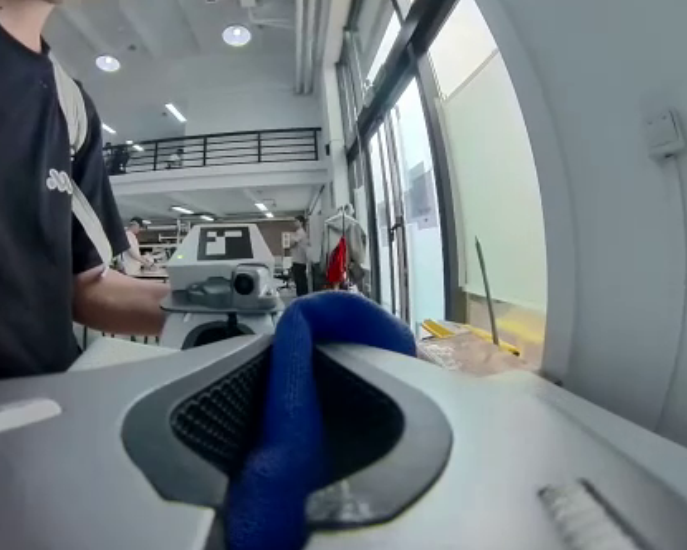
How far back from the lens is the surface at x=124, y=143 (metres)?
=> 3.86 m
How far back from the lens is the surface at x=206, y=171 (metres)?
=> 4.23 m
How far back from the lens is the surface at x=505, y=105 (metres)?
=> 0.91 m
